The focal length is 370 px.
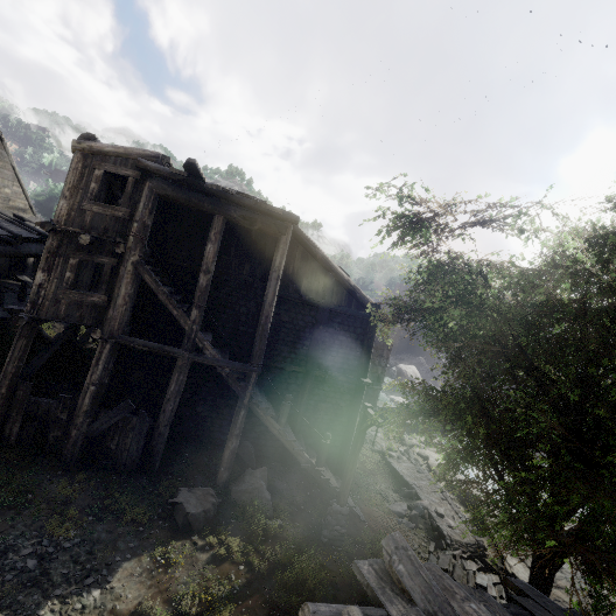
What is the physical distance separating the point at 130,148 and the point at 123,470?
10.2 m

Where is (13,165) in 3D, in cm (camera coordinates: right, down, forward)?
(-1272, -617, 1700)

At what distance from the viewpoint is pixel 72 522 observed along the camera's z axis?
10.2m

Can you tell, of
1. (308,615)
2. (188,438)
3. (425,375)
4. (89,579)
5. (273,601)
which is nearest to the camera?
(308,615)

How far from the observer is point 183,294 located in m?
14.5

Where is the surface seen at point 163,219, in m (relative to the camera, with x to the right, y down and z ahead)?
(-5.34, -3.27, 14.31)

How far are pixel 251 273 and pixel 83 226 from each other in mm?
5786

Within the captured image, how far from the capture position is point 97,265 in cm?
1614

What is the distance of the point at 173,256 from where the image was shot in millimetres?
14441

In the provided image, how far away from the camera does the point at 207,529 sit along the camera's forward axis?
11.2 m

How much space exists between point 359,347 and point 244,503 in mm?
7639

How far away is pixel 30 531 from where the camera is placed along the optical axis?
31.6ft

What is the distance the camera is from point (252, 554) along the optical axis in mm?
10994

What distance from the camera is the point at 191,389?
1487 centimetres

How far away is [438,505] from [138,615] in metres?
13.4

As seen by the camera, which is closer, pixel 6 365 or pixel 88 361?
pixel 6 365

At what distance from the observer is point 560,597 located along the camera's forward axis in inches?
529

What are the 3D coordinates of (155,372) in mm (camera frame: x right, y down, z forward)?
(-5785, 2496, 14547)

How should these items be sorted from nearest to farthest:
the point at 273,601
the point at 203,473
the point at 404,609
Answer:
the point at 404,609 < the point at 273,601 < the point at 203,473

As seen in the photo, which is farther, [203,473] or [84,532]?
[203,473]

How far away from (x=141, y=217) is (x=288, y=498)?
1103 cm

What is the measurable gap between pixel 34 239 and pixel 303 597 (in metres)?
16.3

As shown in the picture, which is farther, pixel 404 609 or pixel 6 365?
pixel 6 365
